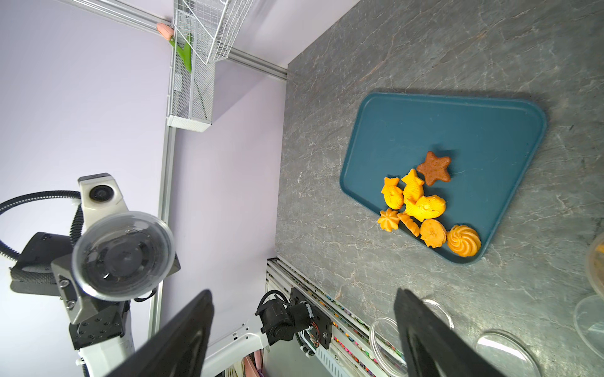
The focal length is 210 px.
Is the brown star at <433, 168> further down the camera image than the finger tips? no
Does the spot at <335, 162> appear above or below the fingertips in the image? above
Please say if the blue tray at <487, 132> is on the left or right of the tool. right
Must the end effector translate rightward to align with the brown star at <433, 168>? yes
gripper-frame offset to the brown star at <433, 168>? right 204 mm, then down 43 mm, then forward 252 mm
